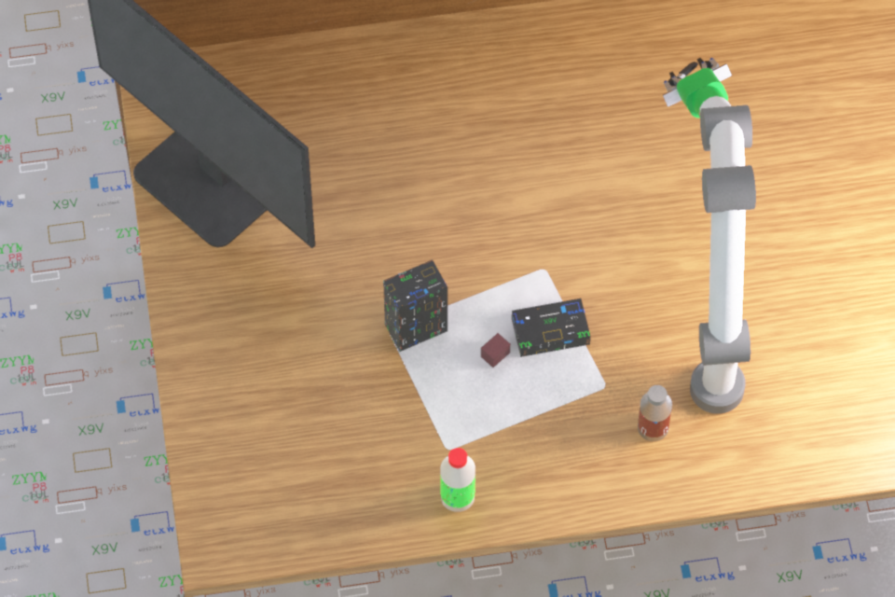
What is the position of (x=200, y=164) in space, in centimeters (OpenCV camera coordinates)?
(-41.4, -22.4, 544.2)

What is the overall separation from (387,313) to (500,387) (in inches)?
8.61

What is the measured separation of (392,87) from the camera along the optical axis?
5.543m

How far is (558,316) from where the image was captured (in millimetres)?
5295

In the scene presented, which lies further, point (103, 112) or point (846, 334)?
point (103, 112)

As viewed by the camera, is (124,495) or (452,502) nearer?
(452,502)

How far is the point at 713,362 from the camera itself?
16.739 feet

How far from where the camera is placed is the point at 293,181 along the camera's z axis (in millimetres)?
5144

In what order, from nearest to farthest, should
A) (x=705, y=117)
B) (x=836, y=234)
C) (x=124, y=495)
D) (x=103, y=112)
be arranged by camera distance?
(x=705, y=117) < (x=836, y=234) < (x=124, y=495) < (x=103, y=112)

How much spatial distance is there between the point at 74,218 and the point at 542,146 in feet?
3.898

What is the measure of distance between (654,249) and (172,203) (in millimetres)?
808

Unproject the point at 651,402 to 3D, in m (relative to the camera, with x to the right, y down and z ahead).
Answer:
(0.322, 0.164, 5.131)

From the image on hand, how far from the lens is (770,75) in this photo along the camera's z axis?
555.4cm

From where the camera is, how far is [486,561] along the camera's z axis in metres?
5.934

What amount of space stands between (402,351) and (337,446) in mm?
200

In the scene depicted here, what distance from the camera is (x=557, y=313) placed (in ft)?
17.379

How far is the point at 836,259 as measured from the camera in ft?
17.660
